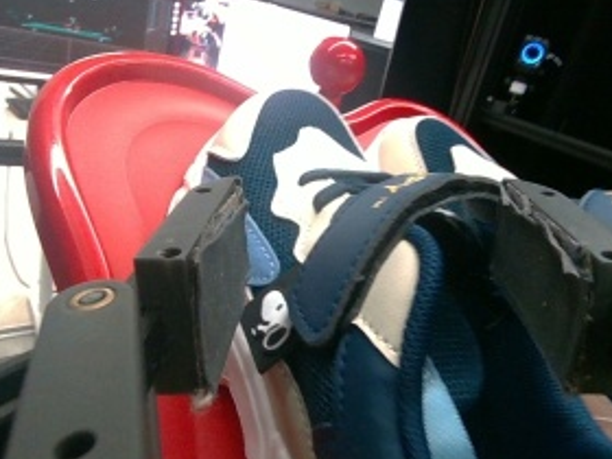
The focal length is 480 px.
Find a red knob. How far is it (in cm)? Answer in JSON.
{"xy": [339, 62], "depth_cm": 25.9}
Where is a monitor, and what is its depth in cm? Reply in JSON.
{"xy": [27, 14], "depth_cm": 121.5}
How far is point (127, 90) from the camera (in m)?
0.22
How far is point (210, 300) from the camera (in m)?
0.08
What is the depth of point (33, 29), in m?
1.24
